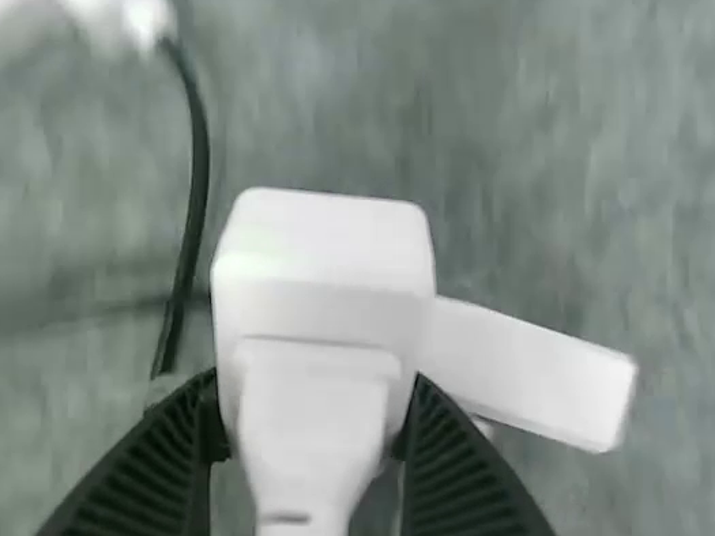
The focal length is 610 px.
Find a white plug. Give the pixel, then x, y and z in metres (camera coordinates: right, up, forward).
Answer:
[298, 431], at (-0.009, -0.027, 0.099)

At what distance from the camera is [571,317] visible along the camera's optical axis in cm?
15.9

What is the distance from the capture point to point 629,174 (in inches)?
6.48

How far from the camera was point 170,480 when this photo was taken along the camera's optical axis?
9.4 cm

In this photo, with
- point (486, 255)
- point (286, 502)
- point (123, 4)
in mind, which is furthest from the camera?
point (486, 255)

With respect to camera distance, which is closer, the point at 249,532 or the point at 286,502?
the point at 286,502

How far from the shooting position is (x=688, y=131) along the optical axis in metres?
0.17

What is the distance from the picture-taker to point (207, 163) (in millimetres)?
148

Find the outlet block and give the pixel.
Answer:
(323, 253)

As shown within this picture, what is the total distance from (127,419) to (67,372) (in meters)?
0.02

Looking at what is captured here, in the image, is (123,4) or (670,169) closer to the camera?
(123,4)

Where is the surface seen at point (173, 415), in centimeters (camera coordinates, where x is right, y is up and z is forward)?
(-3.3, -2.7, 10.9)

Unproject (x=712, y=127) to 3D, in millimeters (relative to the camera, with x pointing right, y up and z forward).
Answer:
(95, 38, 169)

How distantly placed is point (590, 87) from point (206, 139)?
0.10m

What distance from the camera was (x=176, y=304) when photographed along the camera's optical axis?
0.463 feet

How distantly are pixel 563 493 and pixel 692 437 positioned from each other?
36mm

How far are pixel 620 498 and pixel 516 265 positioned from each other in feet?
0.21

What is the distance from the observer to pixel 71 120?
14.6cm

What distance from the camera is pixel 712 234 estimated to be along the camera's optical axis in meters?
0.17
